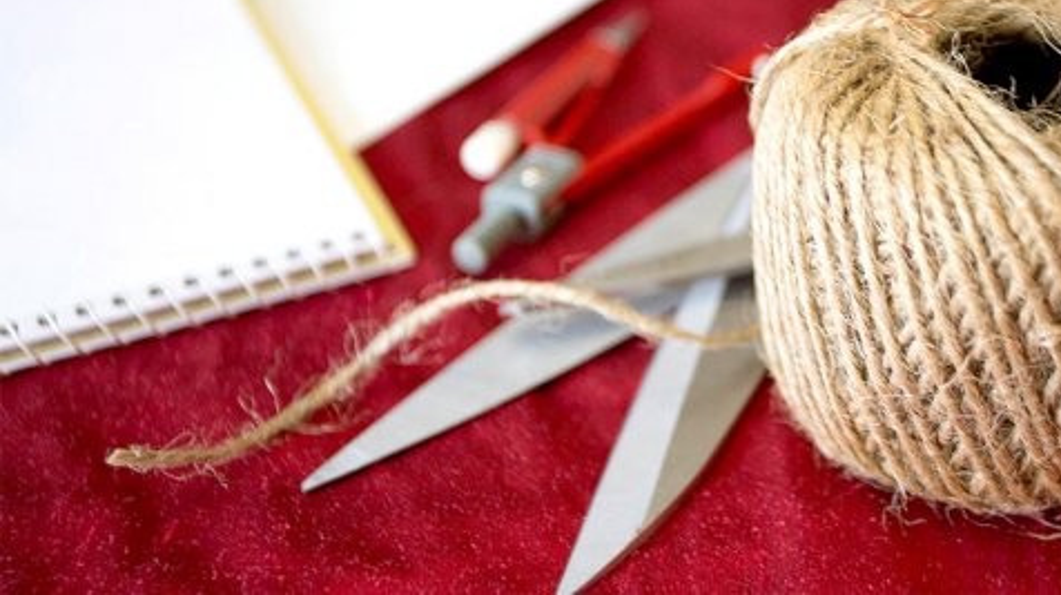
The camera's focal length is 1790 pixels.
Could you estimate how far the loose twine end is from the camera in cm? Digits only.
27.0
